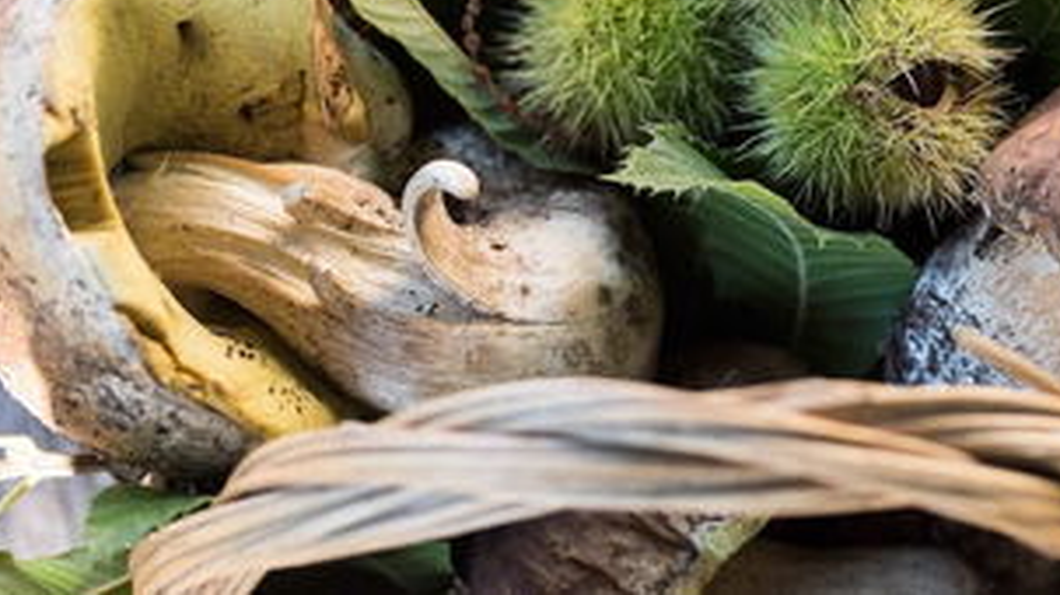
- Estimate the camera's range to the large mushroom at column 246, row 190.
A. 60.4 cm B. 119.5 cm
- A
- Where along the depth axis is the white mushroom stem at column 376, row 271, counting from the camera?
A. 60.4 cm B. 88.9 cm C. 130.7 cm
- A
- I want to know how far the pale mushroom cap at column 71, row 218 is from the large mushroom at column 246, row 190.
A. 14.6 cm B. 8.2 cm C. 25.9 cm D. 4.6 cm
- D
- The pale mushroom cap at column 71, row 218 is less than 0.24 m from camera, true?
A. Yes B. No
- B
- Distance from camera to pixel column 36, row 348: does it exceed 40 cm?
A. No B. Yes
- B
